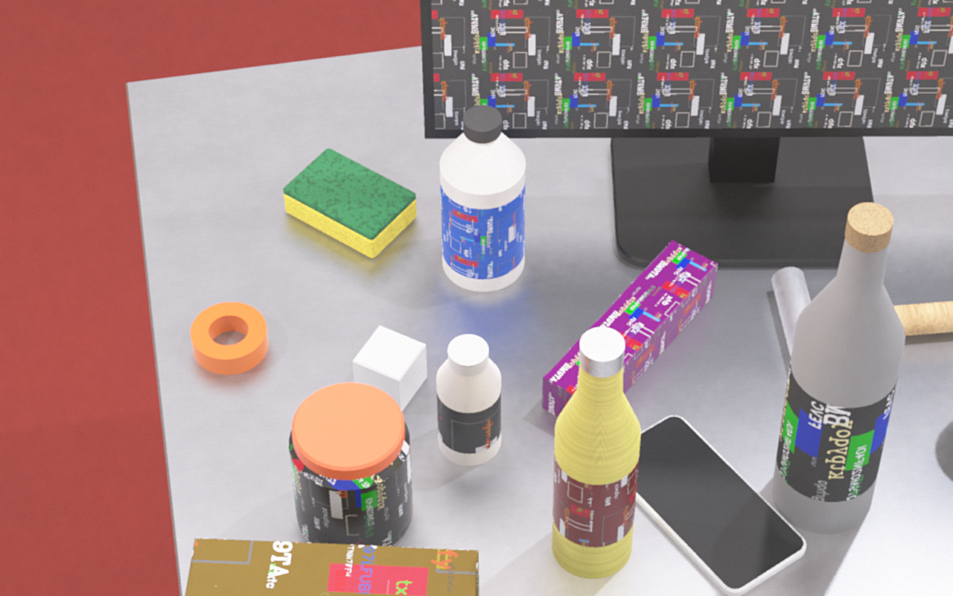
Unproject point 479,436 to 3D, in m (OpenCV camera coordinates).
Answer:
(0.002, 0.105, 1.696)

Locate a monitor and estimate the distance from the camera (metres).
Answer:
(704, 106), 1.829 metres

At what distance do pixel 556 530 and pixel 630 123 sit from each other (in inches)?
15.03

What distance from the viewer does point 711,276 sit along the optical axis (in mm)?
1810

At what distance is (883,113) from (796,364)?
0.345 meters

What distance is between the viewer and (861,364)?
1.534 metres

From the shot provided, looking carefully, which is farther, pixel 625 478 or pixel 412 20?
pixel 412 20

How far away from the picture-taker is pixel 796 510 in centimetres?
166.9

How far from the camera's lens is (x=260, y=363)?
70.53 inches

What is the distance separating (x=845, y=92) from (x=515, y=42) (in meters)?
0.273

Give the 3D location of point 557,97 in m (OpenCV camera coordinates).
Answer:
(0.066, -0.163, 1.822)

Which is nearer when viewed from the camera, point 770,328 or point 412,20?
point 770,328

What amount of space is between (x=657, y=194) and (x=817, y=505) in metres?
0.360

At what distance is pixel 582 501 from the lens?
158.2 cm

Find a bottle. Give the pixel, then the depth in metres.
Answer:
(482, 204), 1.765 metres

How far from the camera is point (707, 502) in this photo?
5.533 ft

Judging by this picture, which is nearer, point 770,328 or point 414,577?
point 414,577

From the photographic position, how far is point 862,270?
1.493 metres

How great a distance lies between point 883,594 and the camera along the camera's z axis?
1640 mm
